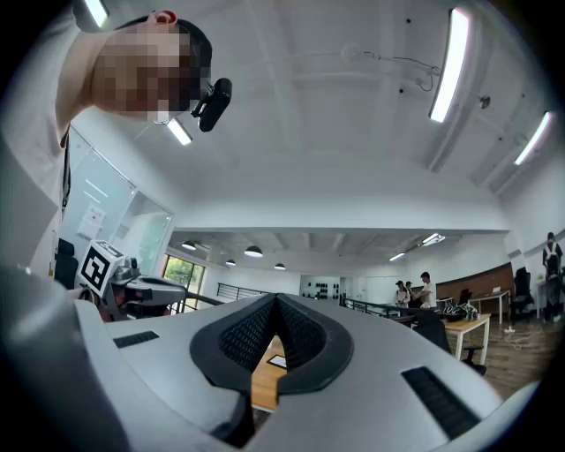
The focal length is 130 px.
Q: What's the as-the-crow-flies distance from the spot at 182,172 to the spot at 347,245 in centimeters? Round it. Say it as you would aloud.
A: six hundred eighty-three centimetres
Q: Give the depth of the spot at 392,163 relative to the camera. Use centimeters. Round it. Say it as you would aloud.
A: two hundred two centimetres
Q: depth check: the spot at 212,288 beyond the spot at 182,172?
A: yes
Q: What's the depth to the spot at 317,128 in centimeters? Round it. Say it as you would aloud.
A: one hundred ninety-six centimetres
Q: What's the length of the vector from the spot at 392,163 to the spot at 286,199 in centimeters? Round it. Say it as you would aloud.
A: two hundred twenty-one centimetres
Q: I wonder if the spot at 286,199 is further away from the camera than the spot at 347,245.
A: no
